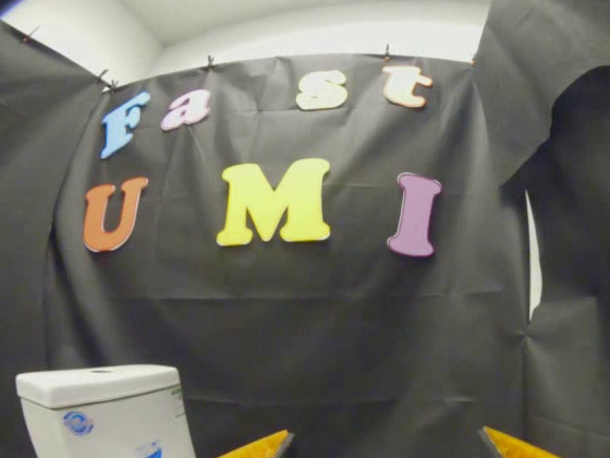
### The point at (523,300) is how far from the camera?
33.6 in

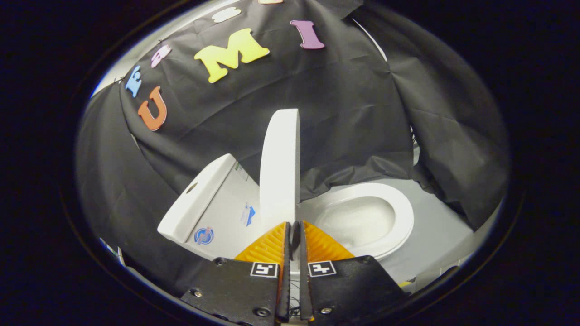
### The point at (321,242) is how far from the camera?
3.8 in

